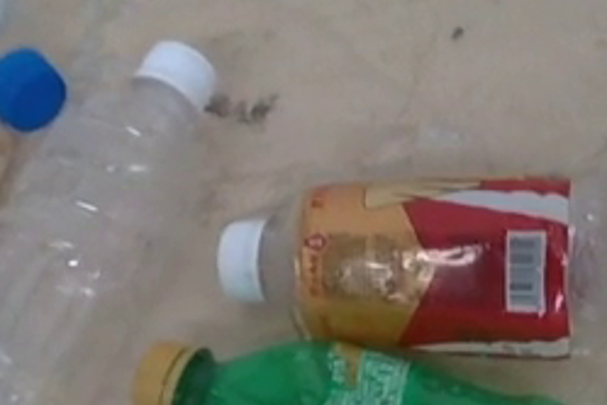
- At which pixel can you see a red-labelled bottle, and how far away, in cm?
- <432, 264>, 30.3 cm
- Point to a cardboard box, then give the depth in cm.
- I can't find the cardboard box in this picture.
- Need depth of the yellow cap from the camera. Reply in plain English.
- Close to 32.8 cm.
